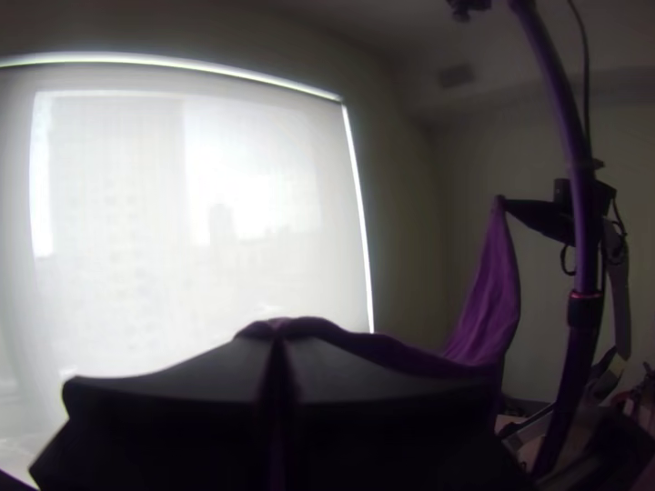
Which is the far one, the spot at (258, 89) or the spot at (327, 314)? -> The spot at (327, 314).
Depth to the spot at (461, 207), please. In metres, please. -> 1.99 meters.
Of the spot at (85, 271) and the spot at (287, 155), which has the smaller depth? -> The spot at (85, 271).
